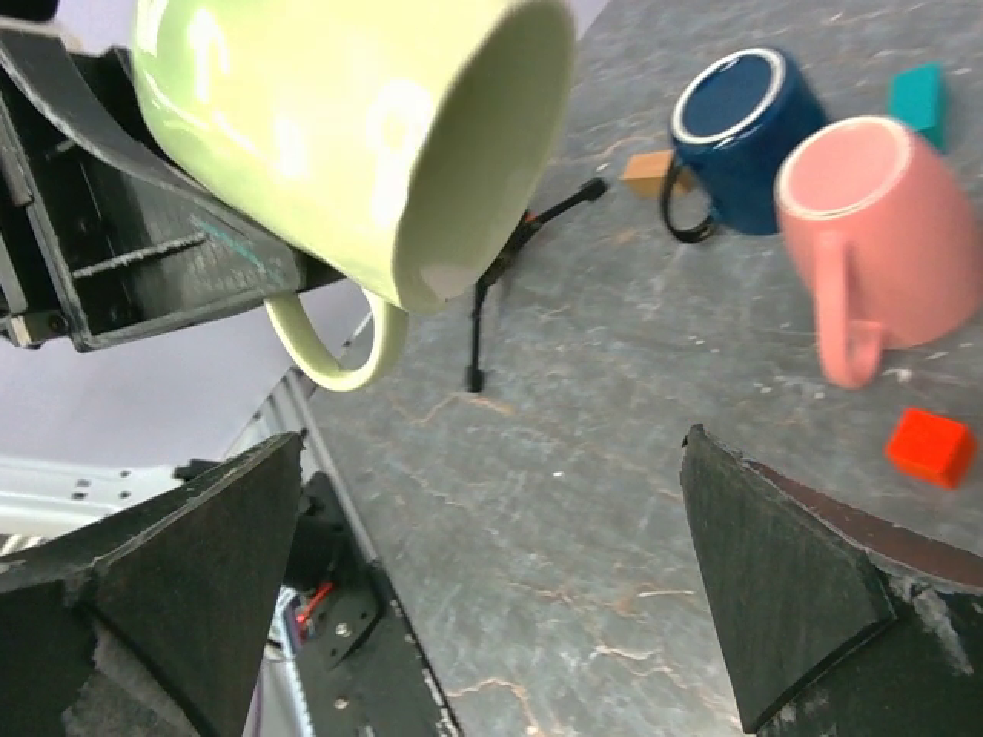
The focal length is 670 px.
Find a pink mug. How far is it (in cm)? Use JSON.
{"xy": [894, 231], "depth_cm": 28.8}
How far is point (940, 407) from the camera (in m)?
0.322
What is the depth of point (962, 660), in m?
0.060
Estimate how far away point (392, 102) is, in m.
0.137
